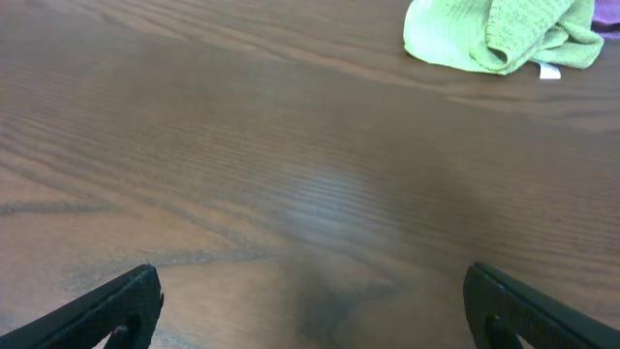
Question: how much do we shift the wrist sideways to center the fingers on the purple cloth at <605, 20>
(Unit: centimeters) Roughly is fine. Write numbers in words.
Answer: Right thirty-two centimetres.

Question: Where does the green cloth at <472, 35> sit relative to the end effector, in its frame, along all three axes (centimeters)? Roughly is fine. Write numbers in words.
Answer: Right seventeen centimetres, up seven centimetres and forward twenty-eight centimetres.

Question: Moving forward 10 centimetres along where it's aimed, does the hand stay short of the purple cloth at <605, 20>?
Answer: Yes.

